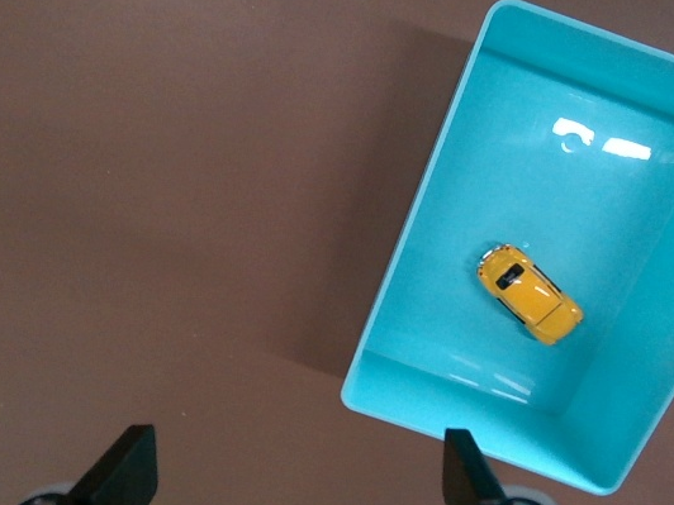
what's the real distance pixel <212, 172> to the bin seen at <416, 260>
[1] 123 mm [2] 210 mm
2
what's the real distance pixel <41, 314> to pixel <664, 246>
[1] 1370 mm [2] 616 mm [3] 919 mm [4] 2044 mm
2
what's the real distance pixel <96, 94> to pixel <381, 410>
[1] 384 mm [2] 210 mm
1
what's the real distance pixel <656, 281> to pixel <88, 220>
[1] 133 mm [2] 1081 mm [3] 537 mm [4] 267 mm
3
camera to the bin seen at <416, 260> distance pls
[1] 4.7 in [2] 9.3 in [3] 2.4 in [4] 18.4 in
4
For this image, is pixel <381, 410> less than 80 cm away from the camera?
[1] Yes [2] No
1
